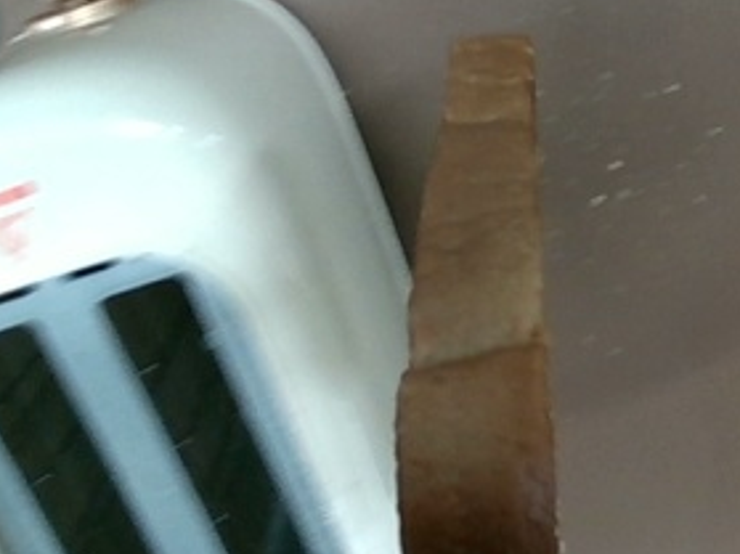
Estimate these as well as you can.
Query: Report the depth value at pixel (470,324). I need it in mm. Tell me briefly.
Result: I'd estimate 142 millimeters.
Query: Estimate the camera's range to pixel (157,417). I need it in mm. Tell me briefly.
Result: Its depth is about 305 millimeters.
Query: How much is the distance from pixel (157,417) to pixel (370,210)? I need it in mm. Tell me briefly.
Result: Somewhere around 130 millimeters.
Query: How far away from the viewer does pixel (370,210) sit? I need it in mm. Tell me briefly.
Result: I'd estimate 401 millimeters.
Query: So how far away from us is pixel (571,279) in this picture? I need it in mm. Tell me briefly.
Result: Approximately 453 millimeters.
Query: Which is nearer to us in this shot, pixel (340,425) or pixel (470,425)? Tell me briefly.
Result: Closer: pixel (470,425)
